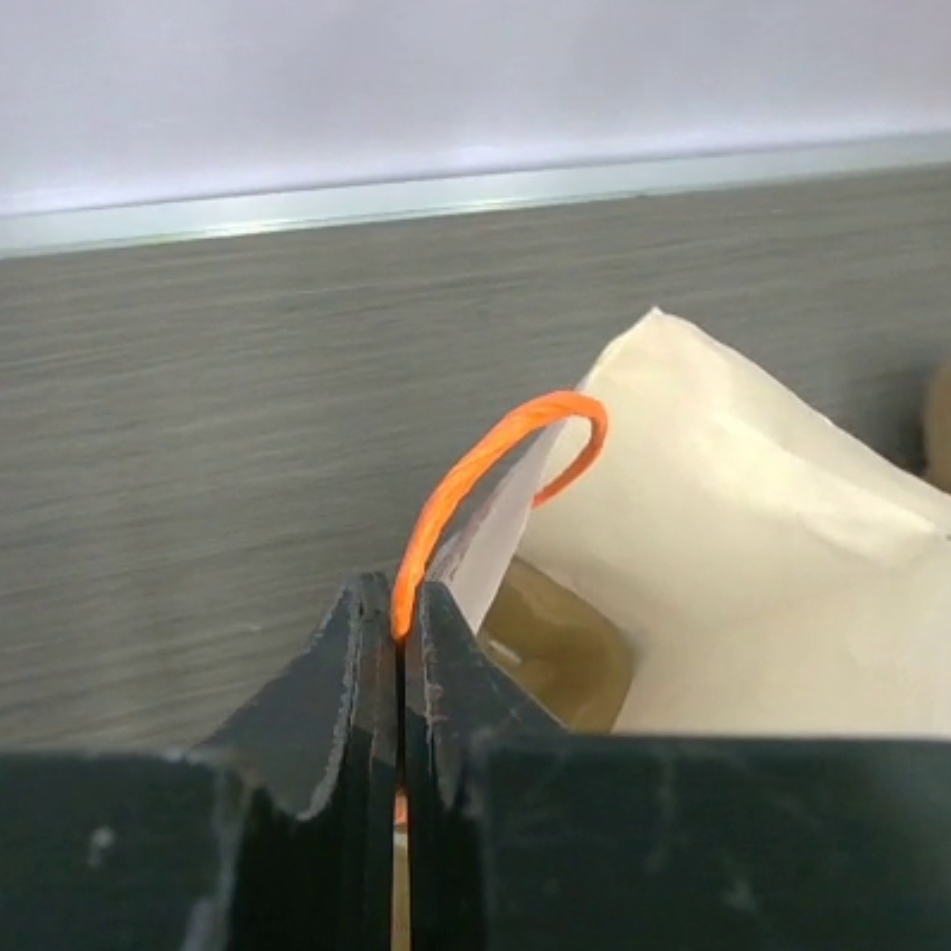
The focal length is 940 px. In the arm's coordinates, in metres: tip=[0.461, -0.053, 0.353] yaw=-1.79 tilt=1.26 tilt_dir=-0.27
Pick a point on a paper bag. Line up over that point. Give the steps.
Paper bag: at (792, 585)
Spot straight below the gripper: (299, 767)
Offset right in the picture ~ 0.132 m
Offset up in the picture ~ 0.033 m
Picture right, in the arm's axes = (cos(yaw), sin(yaw)) = (cos(-1.79), sin(-1.79)) = (-0.217, -0.976)
Picture up, in the arm's axes = (-sin(yaw), cos(yaw)) = (0.976, -0.217)
Move = offset right * picture right + offset up * picture up = 0.132 * (-0.217, -0.976) + 0.033 * (0.976, -0.217) = (0.004, -0.136) m
Target = tip + move = (0.461, -0.053) + (0.004, -0.136) = (0.465, -0.189) m
Distance to move = sqrt(0.004**2 + (-0.136)**2) = 0.136 m
Lined up before moving (within 0.02 m)? 0.136 >= 0.02, so no
